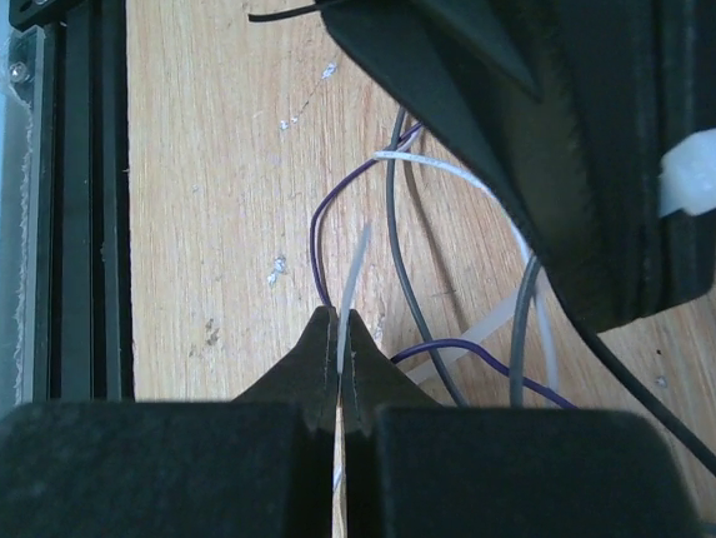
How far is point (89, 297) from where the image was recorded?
230 millimetres

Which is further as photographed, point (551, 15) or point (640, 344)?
point (640, 344)

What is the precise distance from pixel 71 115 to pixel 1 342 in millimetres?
125

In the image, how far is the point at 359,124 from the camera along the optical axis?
7.58 inches

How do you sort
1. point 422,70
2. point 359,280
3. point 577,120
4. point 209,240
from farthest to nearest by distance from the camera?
point 209,240
point 359,280
point 422,70
point 577,120

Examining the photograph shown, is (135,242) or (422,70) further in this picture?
(135,242)

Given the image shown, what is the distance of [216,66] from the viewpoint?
23.1 centimetres

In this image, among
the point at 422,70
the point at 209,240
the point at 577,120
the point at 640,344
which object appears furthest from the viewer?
the point at 209,240

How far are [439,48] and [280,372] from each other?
6.6 centimetres

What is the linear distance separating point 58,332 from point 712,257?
25.9cm

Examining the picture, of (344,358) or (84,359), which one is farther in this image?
(84,359)

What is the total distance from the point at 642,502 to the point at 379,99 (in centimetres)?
18.0

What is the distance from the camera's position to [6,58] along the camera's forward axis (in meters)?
0.295

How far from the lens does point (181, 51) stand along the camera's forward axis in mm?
244

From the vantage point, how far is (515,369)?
0.151 metres

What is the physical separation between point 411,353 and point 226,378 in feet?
0.251

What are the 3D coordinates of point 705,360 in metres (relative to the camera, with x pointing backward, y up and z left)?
(-0.133, -0.025, -0.095)

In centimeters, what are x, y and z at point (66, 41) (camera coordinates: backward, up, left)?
(-28.3, 13.4, 17.2)

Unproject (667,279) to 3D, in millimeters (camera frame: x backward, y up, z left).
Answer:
(-66, -1, -42)

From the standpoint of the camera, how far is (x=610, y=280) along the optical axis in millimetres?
65

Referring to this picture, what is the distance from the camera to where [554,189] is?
68 millimetres

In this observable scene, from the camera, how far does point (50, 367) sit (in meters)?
0.232

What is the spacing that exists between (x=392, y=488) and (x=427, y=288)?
0.458 feet
